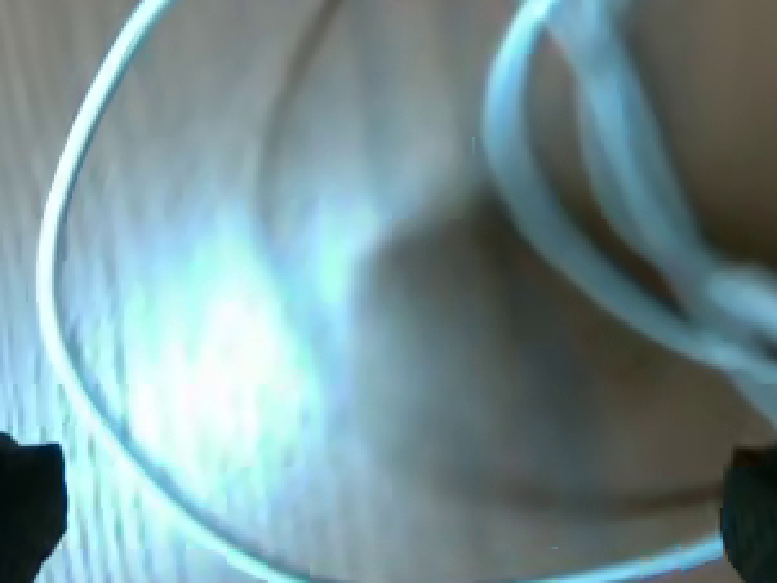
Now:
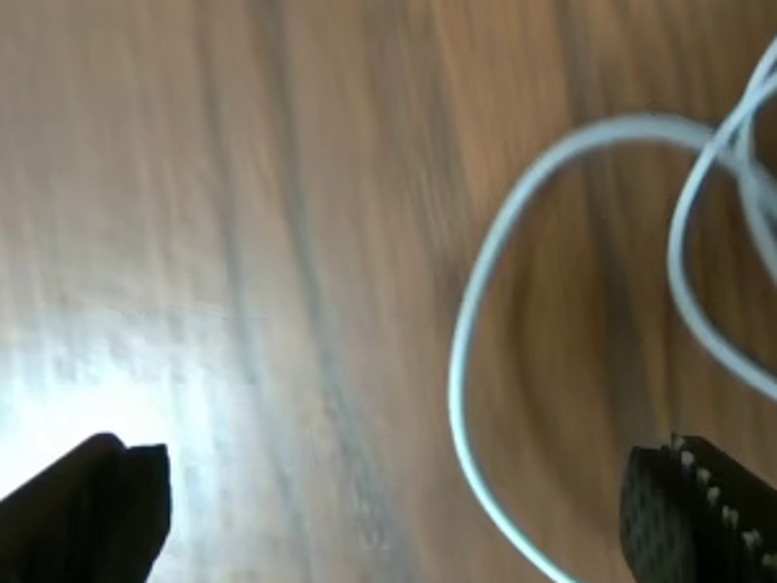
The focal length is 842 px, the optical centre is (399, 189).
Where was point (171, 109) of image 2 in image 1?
out of view
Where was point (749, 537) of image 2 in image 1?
on the gripper
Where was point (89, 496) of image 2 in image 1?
on the gripper
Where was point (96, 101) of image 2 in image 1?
out of view
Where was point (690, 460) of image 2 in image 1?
on the gripper
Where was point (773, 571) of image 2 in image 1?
on the gripper
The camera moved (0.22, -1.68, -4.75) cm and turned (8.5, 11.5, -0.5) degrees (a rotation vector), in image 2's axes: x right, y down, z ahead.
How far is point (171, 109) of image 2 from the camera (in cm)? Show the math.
In image 1: out of view, so can't triangulate
Estimated depth ≈ 20.0 cm
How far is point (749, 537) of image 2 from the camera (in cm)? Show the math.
In image 1: it moves with the camera, so can't triangulate
Estimated depth ≈ 7.4 cm
